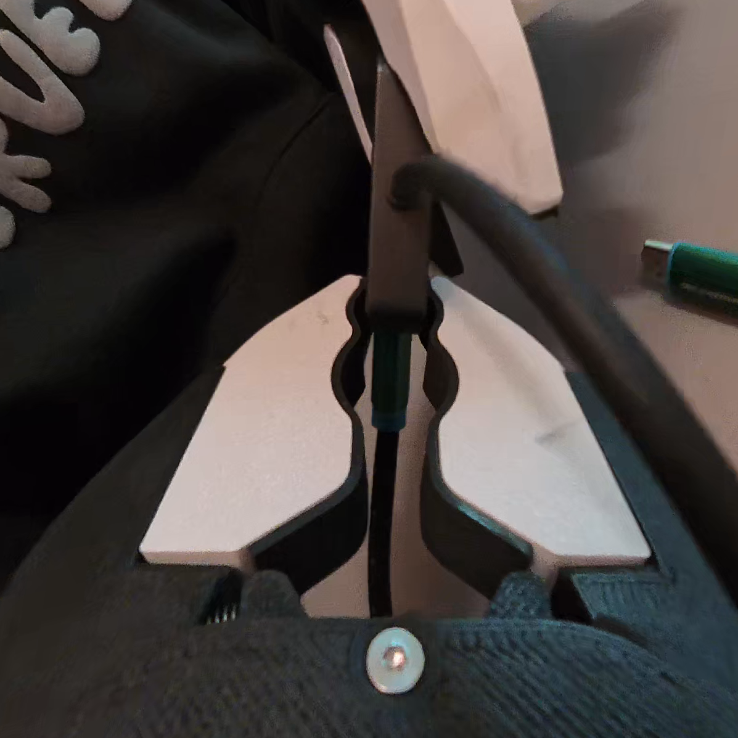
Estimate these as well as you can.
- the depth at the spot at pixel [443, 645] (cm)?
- Roughly 5.5 cm
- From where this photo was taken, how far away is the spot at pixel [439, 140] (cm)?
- Roughly 8.3 cm
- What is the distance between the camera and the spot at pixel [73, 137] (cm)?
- Roughly 25.6 cm
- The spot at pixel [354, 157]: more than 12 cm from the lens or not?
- Yes
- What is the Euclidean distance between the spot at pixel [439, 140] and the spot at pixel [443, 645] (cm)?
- Roughly 7.4 cm
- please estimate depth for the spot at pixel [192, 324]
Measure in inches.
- Roughly 11.5 in
